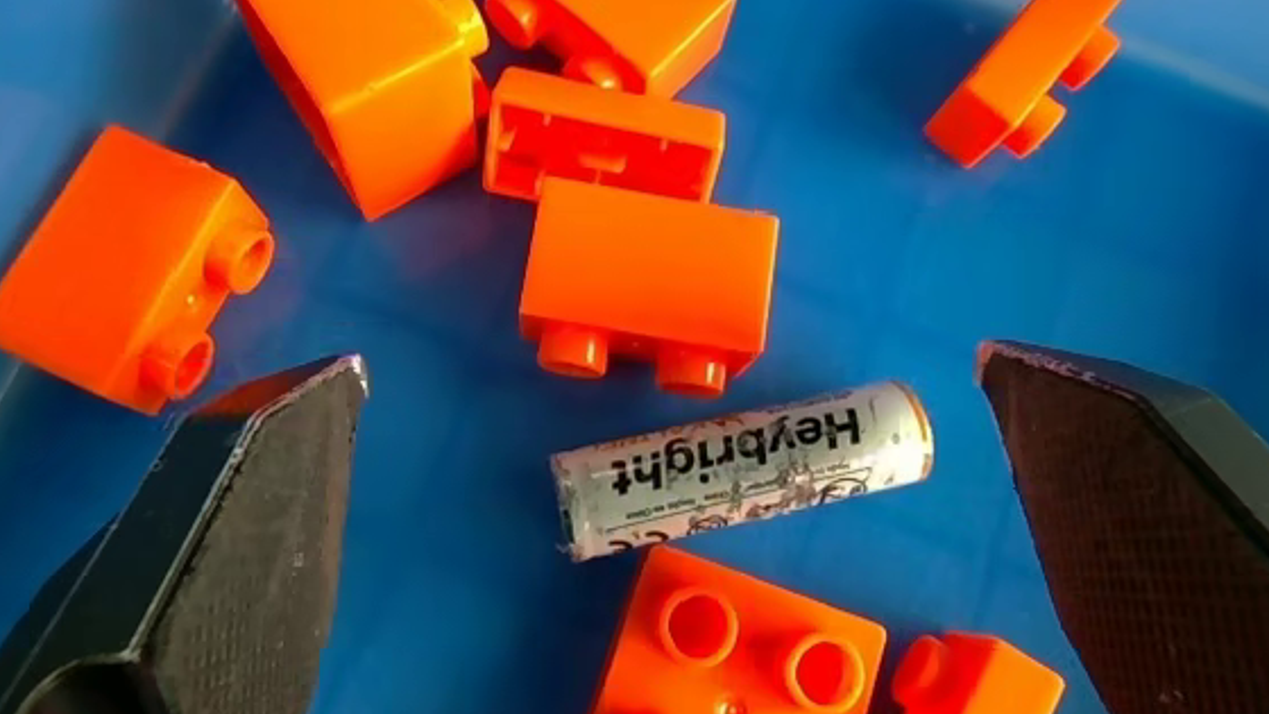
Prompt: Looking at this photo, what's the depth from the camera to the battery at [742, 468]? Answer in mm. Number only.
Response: 112

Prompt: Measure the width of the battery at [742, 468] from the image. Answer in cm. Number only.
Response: 1.3

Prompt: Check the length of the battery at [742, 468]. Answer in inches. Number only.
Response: 1.9

